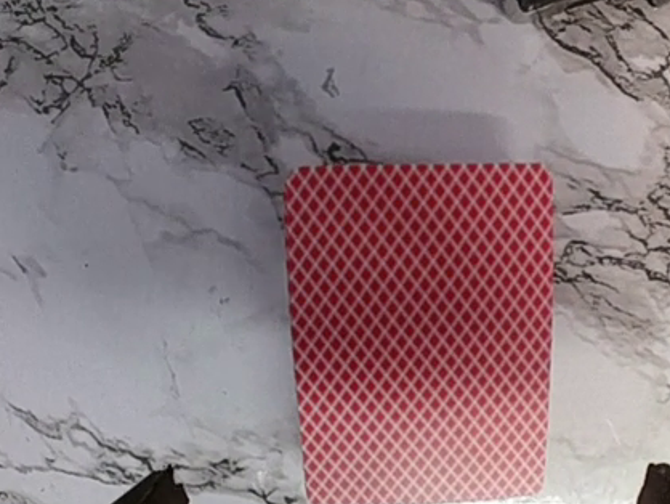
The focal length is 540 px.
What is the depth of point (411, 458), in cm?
12.9
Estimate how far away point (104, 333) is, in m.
0.141
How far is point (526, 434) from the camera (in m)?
0.130
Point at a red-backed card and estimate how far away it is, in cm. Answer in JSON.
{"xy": [422, 262], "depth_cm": 12.7}
